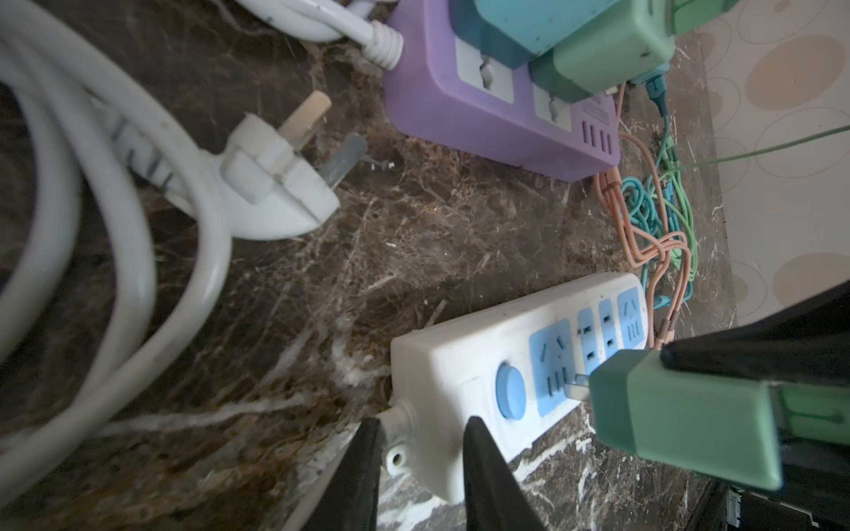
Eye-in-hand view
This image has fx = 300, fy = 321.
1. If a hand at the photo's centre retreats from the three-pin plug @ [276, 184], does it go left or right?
right
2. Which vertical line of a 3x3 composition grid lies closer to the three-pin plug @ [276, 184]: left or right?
left
